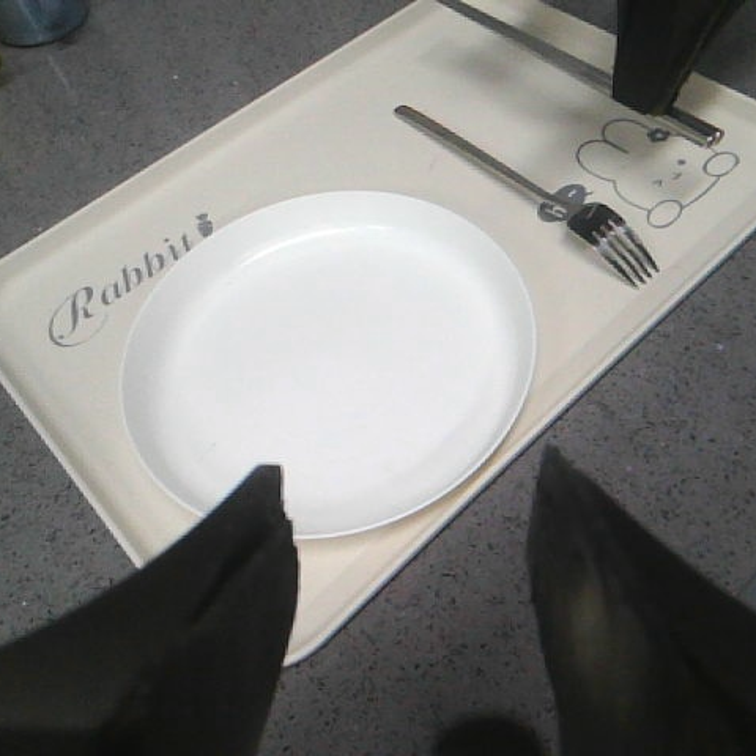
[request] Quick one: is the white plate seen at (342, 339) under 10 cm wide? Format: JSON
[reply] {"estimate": false}
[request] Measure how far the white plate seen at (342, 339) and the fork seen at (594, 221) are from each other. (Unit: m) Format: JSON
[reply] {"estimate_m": 0.134}
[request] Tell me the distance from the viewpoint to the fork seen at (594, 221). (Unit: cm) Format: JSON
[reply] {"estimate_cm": 37.2}
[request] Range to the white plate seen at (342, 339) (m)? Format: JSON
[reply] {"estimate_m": 0.364}
